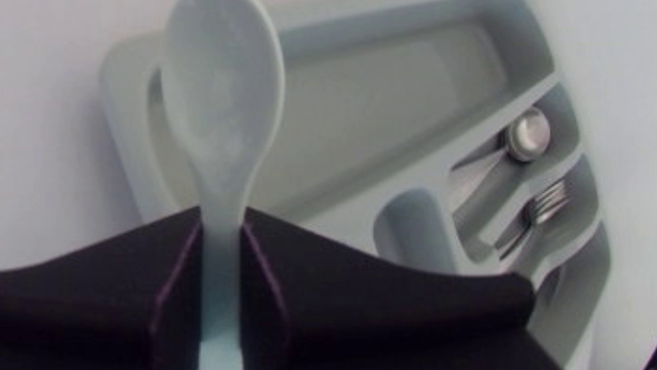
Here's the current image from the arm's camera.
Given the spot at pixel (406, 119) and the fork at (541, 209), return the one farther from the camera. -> The fork at (541, 209) is further.
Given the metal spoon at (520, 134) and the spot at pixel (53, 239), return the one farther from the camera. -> The metal spoon at (520, 134) is further.
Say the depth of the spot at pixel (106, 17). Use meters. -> Roughly 0.158 meters.
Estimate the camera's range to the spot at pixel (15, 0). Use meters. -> Roughly 0.132 meters.
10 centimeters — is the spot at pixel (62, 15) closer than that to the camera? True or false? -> False.
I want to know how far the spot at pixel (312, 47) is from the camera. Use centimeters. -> Roughly 20.6 centimeters from the viewpoint.
